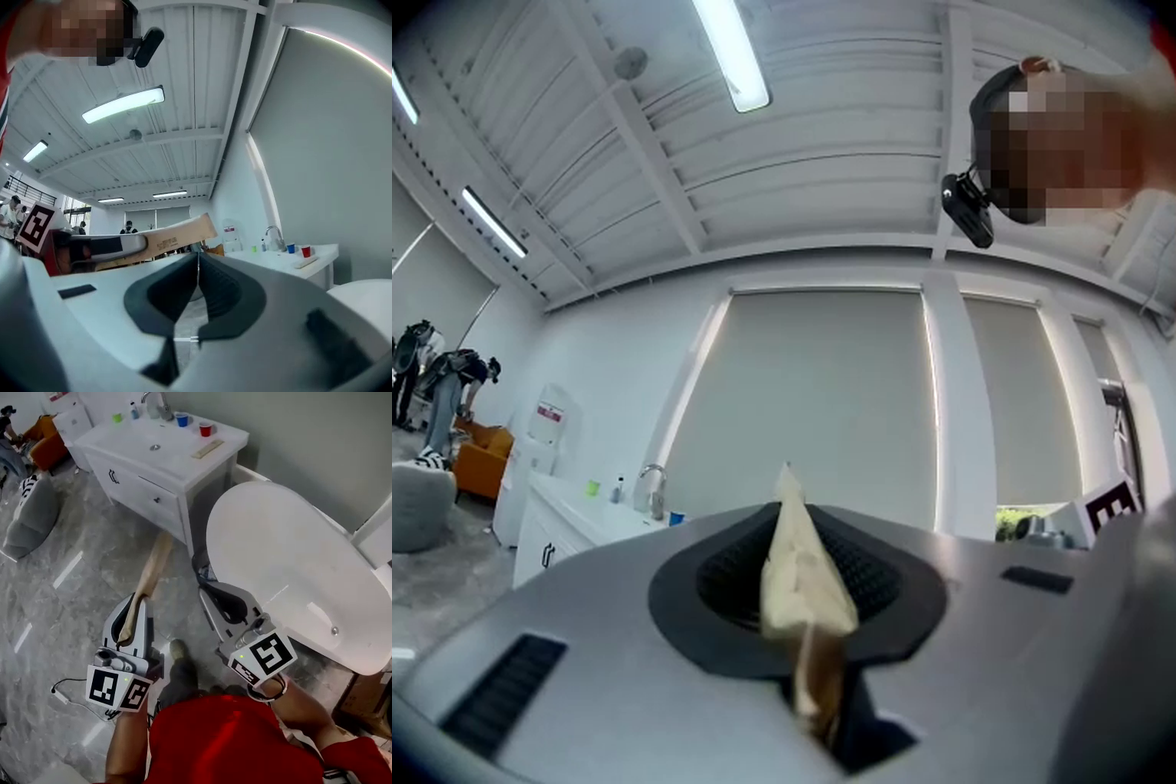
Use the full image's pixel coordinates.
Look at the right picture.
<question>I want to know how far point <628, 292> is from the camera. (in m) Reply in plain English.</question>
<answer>The range from the camera to point <628, 292> is 2.317 meters.</answer>
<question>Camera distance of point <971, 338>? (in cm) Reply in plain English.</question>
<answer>Looking through the camera, point <971, 338> is about 108.2 centimeters away.</answer>
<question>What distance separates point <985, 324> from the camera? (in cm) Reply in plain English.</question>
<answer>The distance between the lens and point <985, 324> is 126.6 centimeters.</answer>
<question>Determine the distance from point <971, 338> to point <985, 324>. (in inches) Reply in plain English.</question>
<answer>Measured in 3D, the distance from point <971, 338> to point <985, 324> is 16.4 inches.</answer>
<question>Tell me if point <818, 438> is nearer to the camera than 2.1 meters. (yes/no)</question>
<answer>Yes</answer>
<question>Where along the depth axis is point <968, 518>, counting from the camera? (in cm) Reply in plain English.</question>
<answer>From the viewpoint of this photo, point <968, 518> is 73.3 centimeters away.</answer>
